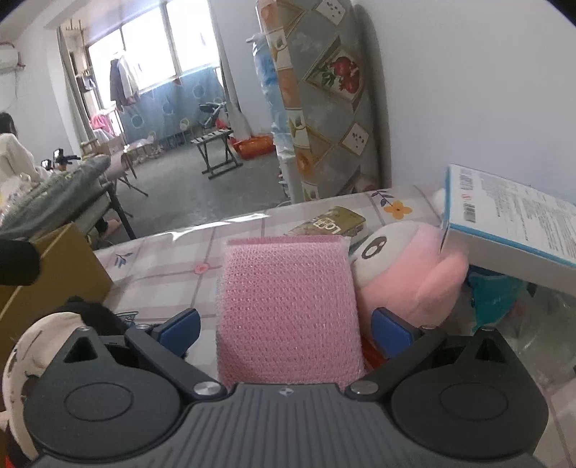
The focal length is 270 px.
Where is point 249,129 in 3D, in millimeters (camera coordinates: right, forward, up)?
(-339, 2199, 1033)

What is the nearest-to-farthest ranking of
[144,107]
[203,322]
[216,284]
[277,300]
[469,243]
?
[469,243] < [277,300] < [203,322] < [216,284] < [144,107]

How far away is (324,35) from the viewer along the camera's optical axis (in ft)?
1.239

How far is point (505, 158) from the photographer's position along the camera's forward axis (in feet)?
0.634

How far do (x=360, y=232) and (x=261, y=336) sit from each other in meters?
0.162

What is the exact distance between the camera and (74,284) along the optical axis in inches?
10.26

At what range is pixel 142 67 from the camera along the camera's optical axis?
2.675 metres

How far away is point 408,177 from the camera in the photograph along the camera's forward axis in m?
0.478

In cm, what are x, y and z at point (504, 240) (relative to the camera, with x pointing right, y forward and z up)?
(9.0, 8.4, 0.2)

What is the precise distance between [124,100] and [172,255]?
356.1cm

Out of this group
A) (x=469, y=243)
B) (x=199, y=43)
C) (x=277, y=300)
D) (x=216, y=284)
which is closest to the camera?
(x=469, y=243)

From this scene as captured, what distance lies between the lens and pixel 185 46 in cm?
261.1

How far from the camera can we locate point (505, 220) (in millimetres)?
92

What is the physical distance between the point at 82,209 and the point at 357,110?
3.910ft

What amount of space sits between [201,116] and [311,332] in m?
3.649

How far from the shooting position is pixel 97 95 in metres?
2.607

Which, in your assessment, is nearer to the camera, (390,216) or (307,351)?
(307,351)

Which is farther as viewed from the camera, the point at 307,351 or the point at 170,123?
the point at 170,123

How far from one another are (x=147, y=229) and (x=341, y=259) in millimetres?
1556

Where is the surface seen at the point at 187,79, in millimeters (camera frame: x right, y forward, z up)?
(-1335, 2905, 2226)

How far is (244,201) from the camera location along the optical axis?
1.420m

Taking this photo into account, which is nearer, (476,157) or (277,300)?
(277,300)

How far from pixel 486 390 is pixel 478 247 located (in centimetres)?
6.7
